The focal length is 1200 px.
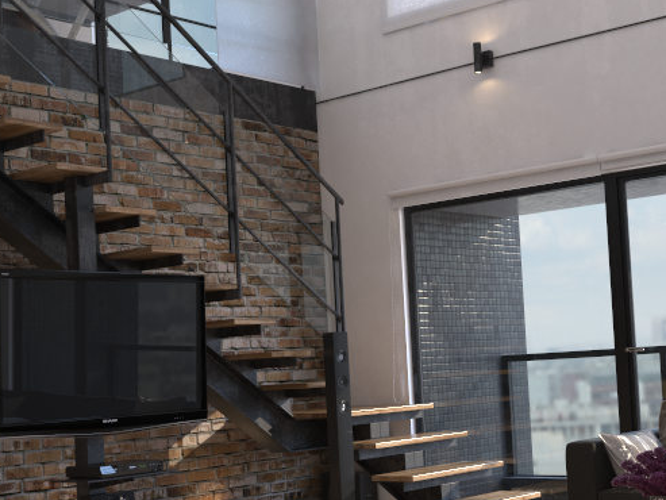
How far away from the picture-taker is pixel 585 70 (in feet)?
23.0

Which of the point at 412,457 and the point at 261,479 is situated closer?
the point at 412,457

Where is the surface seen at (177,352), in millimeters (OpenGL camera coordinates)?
(-778, -518, -6159)

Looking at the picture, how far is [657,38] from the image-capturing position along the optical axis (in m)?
6.69

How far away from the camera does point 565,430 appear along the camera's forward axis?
707 centimetres

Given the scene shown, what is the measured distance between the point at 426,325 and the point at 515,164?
1.25 m

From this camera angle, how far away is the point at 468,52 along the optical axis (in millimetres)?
7616

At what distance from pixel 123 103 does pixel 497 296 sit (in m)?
2.67

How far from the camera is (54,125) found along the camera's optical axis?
5.85 metres

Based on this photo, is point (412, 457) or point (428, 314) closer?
point (412, 457)

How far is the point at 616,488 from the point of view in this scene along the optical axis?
5444 millimetres

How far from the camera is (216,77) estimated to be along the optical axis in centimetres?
786

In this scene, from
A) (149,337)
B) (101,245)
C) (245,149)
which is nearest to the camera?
(149,337)

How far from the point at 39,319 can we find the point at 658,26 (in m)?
3.70

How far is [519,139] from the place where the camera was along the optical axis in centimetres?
731

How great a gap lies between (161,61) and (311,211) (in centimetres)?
125

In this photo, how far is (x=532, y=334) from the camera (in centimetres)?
726

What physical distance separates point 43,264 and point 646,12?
357 centimetres

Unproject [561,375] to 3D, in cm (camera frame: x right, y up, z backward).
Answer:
(137, -75, -711)

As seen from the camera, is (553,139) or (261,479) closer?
(553,139)

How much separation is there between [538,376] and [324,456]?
1.75 metres

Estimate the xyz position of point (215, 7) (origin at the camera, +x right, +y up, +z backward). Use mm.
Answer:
(-737, 1541, -7847)

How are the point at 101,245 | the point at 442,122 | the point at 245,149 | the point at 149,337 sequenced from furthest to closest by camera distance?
the point at 442,122, the point at 101,245, the point at 245,149, the point at 149,337
